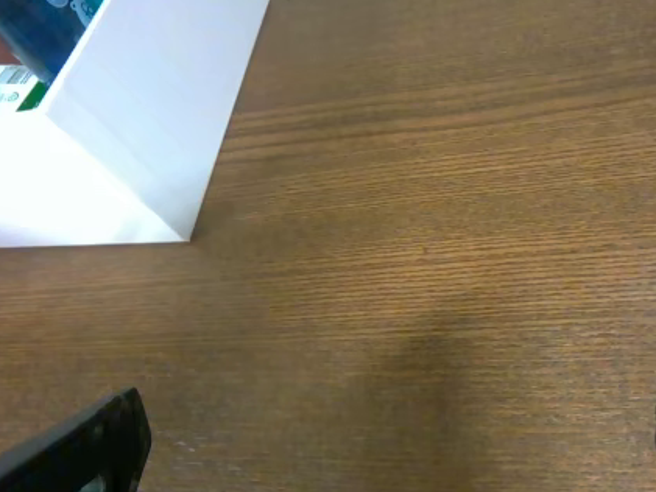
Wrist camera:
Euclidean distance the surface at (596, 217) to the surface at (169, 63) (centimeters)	20.1
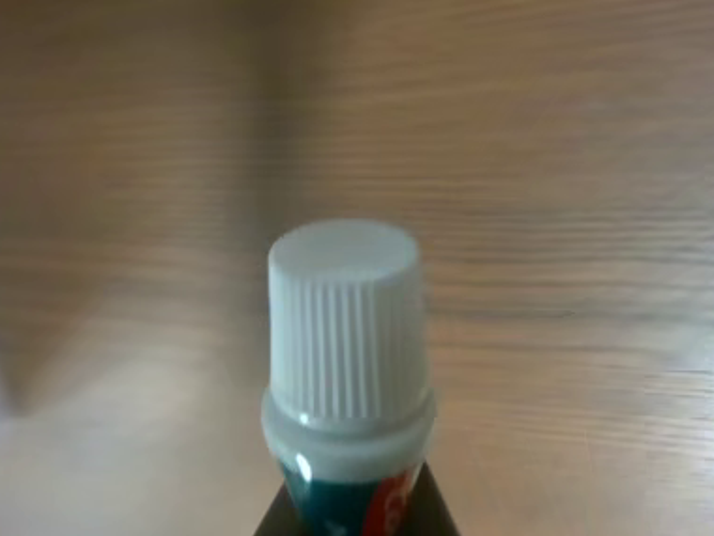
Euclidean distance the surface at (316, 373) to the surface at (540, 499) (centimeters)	13.2
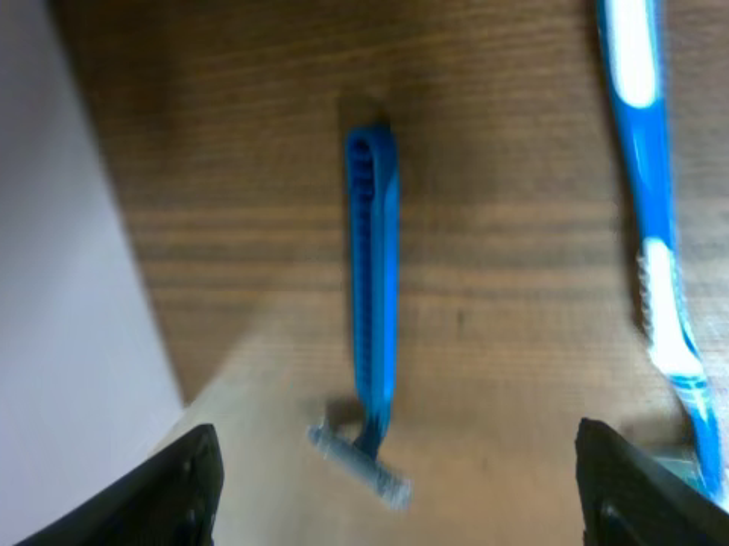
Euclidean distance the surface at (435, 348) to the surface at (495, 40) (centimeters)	9.1
